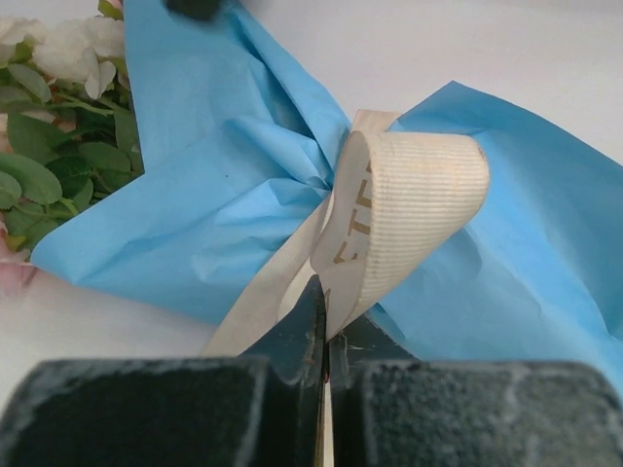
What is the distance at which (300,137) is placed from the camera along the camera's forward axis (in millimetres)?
235

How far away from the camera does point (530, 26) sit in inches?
12.41

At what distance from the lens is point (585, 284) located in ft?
0.503

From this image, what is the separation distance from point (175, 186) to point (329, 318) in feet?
0.559

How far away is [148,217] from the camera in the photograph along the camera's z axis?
0.788ft

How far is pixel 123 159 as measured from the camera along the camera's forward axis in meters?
0.286

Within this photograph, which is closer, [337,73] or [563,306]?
[563,306]

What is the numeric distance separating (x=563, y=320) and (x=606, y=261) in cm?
3.0

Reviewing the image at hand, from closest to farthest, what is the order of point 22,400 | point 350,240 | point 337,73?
point 22,400 → point 350,240 → point 337,73

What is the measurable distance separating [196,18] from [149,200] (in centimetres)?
11.9

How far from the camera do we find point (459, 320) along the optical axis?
15.8cm

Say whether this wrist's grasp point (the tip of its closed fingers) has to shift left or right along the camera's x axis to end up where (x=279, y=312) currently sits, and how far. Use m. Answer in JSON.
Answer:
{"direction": "left", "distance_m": 0.021}

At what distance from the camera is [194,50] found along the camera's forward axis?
250mm

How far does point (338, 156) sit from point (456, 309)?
109mm

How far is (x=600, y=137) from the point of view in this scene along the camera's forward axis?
0.260m

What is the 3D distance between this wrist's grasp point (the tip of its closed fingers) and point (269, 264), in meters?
0.067

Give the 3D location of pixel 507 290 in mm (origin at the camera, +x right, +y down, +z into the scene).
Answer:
(73, 21, 151)

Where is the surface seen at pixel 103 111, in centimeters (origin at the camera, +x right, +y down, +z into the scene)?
(-13.3, -7.9, 27.5)

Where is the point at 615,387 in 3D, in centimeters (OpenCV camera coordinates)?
(10.5, 5.3, 13.7)

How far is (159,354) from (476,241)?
7.75 inches

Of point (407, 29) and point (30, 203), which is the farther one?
point (407, 29)

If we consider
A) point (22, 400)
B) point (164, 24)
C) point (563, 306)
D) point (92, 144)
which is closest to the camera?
point (22, 400)

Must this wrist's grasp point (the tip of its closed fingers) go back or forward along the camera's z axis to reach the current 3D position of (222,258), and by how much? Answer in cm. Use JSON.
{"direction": "forward", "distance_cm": 6.6}

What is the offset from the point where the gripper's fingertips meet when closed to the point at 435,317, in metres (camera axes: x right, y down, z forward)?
(0.043, 0.015, 0.014)

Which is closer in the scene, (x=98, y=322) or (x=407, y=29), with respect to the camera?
(x=98, y=322)

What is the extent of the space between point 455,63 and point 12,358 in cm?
37.0

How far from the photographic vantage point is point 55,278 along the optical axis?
298 millimetres
